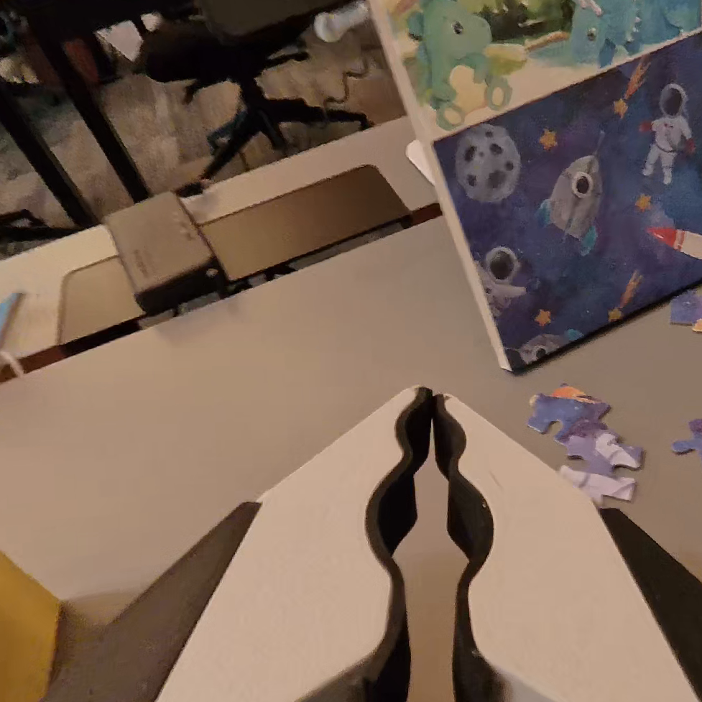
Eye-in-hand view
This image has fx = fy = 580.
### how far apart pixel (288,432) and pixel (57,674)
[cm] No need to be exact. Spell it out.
fourteen centimetres

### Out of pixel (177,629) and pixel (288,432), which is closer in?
pixel (177,629)

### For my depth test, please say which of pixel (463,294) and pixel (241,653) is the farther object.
pixel (463,294)

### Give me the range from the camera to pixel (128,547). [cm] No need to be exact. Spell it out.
twenty-eight centimetres

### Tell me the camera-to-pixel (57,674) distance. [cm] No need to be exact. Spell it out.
twenty-four centimetres

